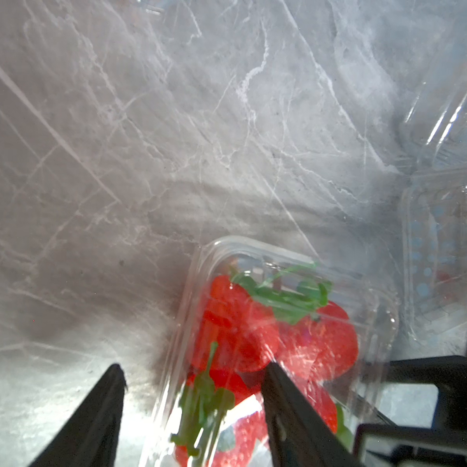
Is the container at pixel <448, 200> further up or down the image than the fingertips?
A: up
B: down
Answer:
A
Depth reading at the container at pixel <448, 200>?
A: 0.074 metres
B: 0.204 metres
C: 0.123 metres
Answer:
B
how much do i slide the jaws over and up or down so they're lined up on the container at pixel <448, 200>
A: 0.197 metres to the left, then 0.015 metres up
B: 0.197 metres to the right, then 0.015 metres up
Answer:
B
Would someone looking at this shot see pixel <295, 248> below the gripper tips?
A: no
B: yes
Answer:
A
